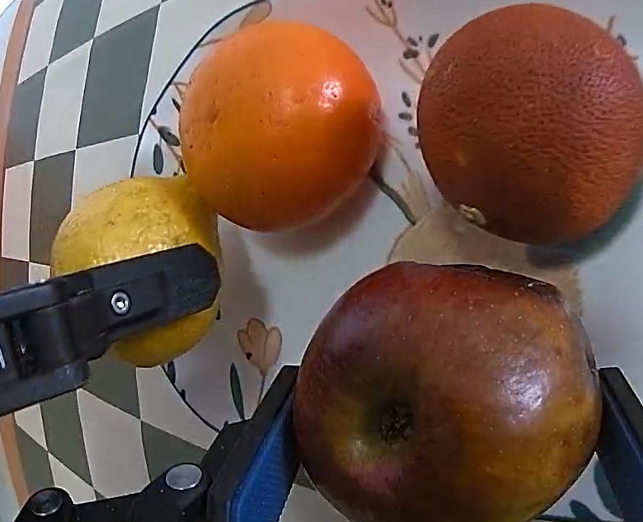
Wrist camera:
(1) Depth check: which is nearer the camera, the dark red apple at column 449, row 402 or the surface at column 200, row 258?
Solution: the dark red apple at column 449, row 402
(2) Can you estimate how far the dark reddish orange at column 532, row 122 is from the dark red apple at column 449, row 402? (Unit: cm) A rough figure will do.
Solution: 5 cm
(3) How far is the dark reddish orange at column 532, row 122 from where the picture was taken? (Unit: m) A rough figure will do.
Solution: 0.09 m
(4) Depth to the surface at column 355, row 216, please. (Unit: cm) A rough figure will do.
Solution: 16 cm
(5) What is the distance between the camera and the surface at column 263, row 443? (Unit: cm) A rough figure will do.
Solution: 9 cm
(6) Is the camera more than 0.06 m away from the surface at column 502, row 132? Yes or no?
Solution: yes
